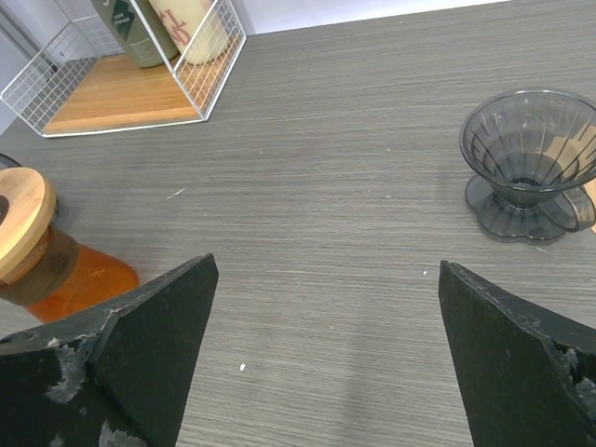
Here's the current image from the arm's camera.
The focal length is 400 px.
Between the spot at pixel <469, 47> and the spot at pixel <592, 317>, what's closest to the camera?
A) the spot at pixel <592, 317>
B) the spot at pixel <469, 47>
A) the spot at pixel <592, 317>
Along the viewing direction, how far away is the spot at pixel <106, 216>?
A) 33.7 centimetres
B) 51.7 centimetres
B) 51.7 centimetres
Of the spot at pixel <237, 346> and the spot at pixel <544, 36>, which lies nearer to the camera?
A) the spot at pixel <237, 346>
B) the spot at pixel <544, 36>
A) the spot at pixel <237, 346>
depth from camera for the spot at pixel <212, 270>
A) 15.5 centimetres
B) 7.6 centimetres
A) 15.5 centimetres
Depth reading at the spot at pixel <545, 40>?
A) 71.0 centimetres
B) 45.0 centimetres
B) 45.0 centimetres
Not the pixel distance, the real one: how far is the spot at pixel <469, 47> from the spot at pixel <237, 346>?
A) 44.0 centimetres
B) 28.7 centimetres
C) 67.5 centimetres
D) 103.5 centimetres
A) 44.0 centimetres
